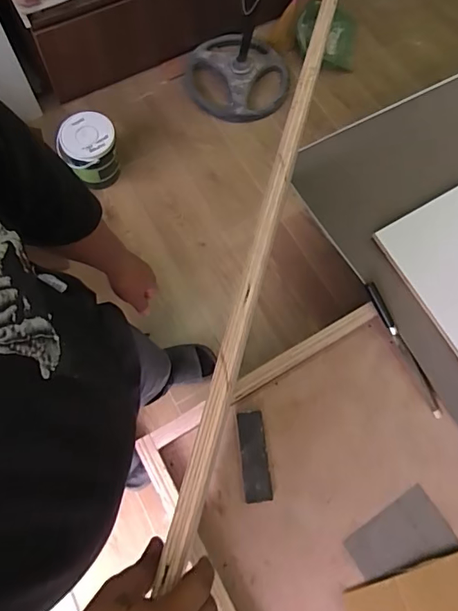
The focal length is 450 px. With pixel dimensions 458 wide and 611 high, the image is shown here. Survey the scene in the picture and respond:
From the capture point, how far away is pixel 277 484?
1002 mm

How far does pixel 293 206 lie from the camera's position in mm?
1488

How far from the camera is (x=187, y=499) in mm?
404

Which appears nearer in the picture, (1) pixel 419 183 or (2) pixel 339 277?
(1) pixel 419 183

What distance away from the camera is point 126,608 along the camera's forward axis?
1.181 ft

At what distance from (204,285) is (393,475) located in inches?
28.24

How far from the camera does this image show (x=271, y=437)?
103.0 centimetres

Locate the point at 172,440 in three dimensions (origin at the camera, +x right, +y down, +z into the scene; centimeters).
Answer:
(-12.0, 26.9, 98.1)

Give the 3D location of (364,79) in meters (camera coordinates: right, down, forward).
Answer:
(0.509, -0.858, 1.630)

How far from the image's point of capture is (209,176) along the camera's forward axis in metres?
1.550

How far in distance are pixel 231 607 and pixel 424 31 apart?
2.014 meters

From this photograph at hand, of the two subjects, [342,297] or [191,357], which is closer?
[191,357]

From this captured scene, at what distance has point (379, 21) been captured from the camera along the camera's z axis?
175.8 centimetres

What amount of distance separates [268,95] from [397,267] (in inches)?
34.36

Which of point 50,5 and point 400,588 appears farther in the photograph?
point 50,5

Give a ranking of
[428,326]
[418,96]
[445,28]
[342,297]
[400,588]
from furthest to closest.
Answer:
[445,28], [342,297], [418,96], [428,326], [400,588]

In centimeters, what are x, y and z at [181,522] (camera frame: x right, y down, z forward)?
(-4.1, 17.3, 40.1)

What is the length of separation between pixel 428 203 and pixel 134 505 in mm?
1049

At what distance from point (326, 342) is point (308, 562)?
1.387 feet

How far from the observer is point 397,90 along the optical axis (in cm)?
159.5

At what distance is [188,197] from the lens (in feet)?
4.960

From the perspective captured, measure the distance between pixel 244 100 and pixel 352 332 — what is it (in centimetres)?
97.0

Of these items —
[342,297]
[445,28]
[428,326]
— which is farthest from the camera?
[445,28]
